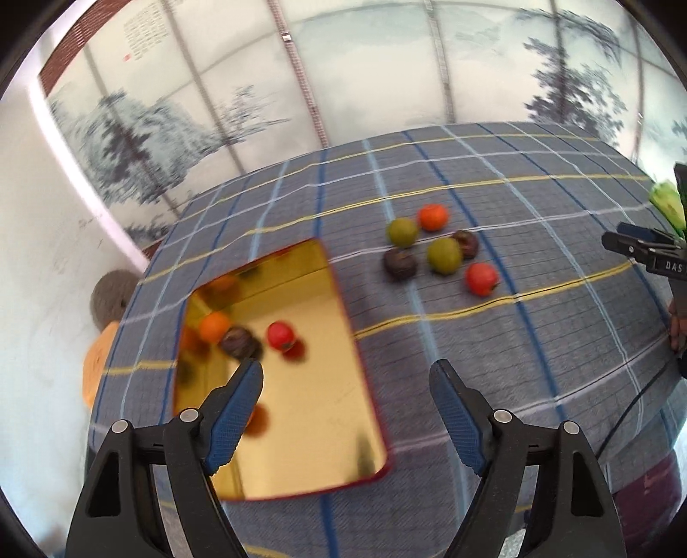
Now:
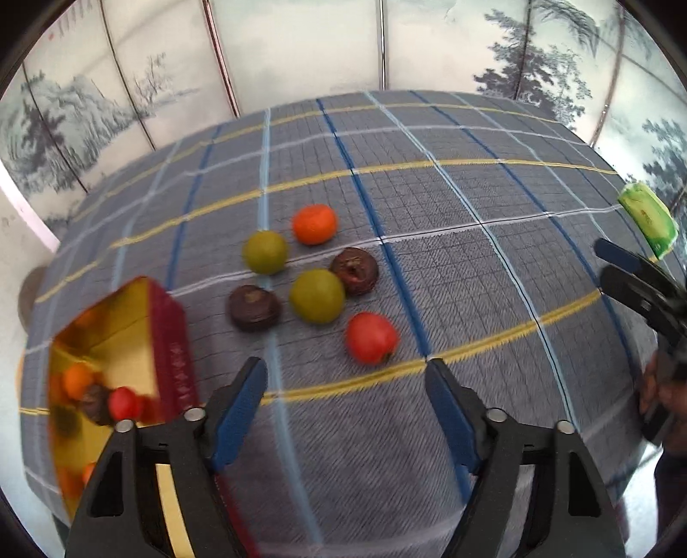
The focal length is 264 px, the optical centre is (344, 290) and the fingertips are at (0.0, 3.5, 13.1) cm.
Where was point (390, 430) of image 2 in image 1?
[499, 335]
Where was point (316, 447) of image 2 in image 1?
[451, 346]
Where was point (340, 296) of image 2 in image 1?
[458, 256]
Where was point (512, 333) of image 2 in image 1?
[568, 284]
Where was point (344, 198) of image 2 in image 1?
[446, 203]
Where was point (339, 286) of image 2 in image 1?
[458, 249]
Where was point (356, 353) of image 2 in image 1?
[474, 288]
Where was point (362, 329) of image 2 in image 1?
[477, 272]
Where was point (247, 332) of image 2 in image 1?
[392, 282]
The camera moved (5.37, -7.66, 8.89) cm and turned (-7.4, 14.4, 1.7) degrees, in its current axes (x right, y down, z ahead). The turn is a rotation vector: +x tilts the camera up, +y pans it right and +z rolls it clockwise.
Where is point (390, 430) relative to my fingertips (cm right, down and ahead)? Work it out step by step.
Match in image 1: (499, 335)
Lens distortion: significant, but it mostly cancels in the depth
Corrected for the turn = (499, 335) rotated by (7.4, -14.4, -1.7) degrees = (419, 294)
Parallax in y = 294 − 430 = -136 px
Pixels from centre = 294 − 290 = 4 px
Depth = (focal length × move down − pixels from centre × move ahead) ÷ parallax = (264 × (-7.66) − 4 × 8.89) ÷ (-136) = (-2022.24 − 35.56) ÷ (-136) = -2057.8 ÷ (-136) = 15.1 cm
Right of the camera ≈ 3.0 cm
Down from the camera ≈ 9.0 cm
From the fingertips = (right, down, depth) − fingertips = (3.0, 9.0, 15.1) − (0.0, 3.5, 13.1) = (3.0, 5.5, 2.0) cm
Would closing now pinch that exact spot? no
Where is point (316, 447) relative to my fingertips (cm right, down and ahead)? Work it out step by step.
Match in image 1: (451, 346)
Lens distortion: too large to triangulate
Estimated depth ≈ 14.1 cm
Right of the camera ≈ -1.7 cm
Down from the camera ≈ 9.7 cm
From the fingertips = (right, down, depth) − fingertips = (-1.7, 9.7, 14.1) − (0.0, 3.5, 13.1) = (-1.7, 6.2, 1.0) cm
Would closing now pinch that exact spot? no
